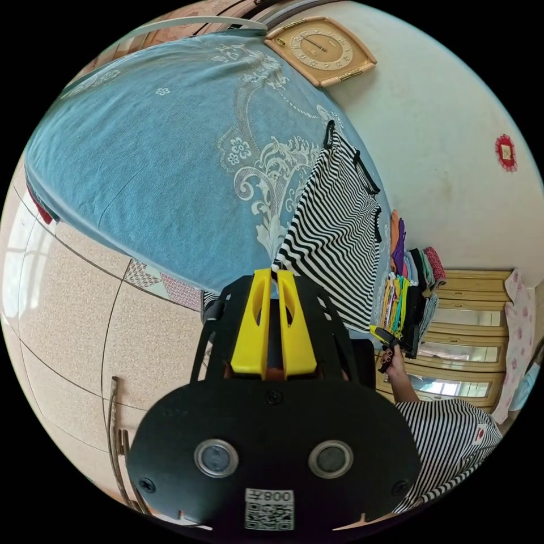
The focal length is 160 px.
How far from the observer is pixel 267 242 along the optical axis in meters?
0.344

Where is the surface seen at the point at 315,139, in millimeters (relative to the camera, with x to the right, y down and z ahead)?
(167, -552, 486)

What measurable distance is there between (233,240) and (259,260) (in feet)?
0.227

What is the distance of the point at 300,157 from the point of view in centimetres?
42.8

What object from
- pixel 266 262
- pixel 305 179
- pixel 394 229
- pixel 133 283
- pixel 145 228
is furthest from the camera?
pixel 394 229

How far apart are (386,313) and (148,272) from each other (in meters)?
1.778

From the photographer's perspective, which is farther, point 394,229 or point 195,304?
point 394,229

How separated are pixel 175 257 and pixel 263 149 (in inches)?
13.26

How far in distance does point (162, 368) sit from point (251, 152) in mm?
1301

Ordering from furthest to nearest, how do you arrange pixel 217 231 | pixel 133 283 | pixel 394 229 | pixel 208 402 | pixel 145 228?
pixel 394 229 → pixel 133 283 → pixel 217 231 → pixel 145 228 → pixel 208 402

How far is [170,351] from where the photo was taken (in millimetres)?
888

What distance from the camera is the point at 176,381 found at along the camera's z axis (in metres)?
0.898

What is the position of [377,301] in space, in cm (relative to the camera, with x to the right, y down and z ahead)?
(75.9, 17.8, 101.3)

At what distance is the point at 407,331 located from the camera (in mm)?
974

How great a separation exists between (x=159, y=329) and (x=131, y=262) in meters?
0.458

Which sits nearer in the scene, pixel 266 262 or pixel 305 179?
pixel 266 262

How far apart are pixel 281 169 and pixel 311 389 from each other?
467 mm

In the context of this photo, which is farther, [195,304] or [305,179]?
[195,304]

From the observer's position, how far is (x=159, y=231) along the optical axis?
213 millimetres

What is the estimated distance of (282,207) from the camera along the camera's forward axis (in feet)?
1.250

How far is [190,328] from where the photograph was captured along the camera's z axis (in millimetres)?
982

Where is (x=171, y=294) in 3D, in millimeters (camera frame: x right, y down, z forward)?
(-657, 113, 900)

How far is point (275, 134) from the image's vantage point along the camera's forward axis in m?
0.358
